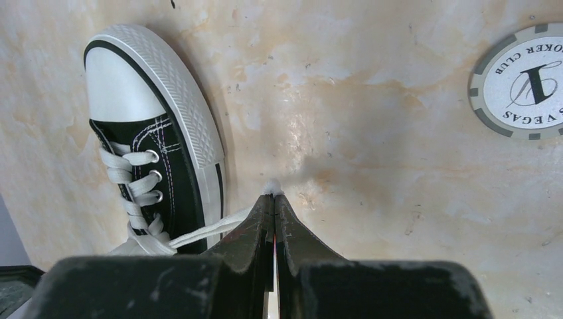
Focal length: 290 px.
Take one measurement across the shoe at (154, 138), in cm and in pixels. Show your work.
Actual size ≈ 7.7 cm
Edges: (101, 147), (216, 129)
Size in the image = √((216 - 101)² + (147 - 129)²) = 116 px
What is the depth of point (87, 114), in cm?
26.4
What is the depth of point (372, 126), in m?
0.14
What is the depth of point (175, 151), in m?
0.17
